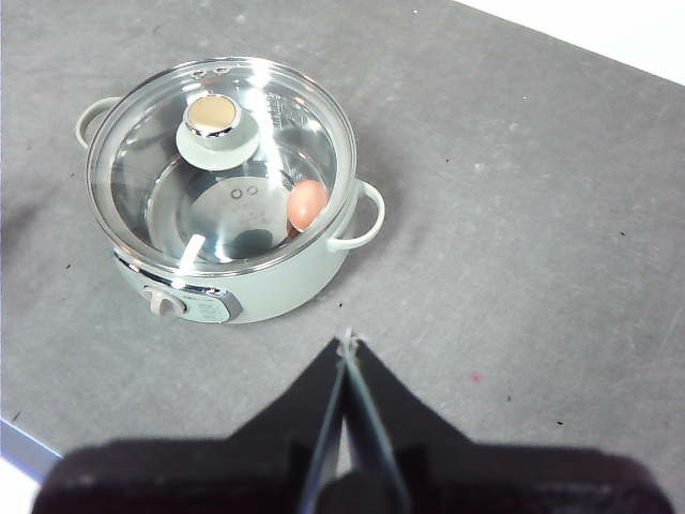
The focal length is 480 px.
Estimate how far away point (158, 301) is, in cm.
41.0
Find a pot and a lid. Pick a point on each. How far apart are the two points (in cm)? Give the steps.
Pot: pixel (268, 290), depth ~ 42.2 cm
Lid: pixel (219, 161), depth ~ 39.2 cm
Difference in the image plane ~ 11.3 cm
Depth difference = 42.2 - 39.2 = 3.0 cm
Total distance = sqrt(difference in the image plane**2 + depth difference**2) = sqrt(11.3**2 + 3.0**2) = 11.7 cm
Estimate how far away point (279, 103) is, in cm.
47.3
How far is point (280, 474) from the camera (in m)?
0.053
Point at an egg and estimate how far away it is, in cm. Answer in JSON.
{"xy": [307, 201], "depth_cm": 47.6}
